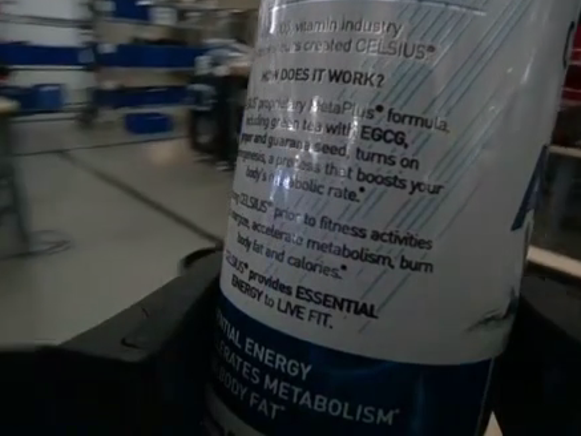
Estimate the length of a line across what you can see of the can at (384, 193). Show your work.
Physical span ≈ 5.1 cm
Endpoints: (235, 171), (532, 216)
Apparent span = √((532 − 235)² + (216 − 171)²) = 300 px
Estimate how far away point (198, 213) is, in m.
3.17
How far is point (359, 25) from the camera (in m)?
0.06
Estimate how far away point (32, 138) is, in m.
4.22
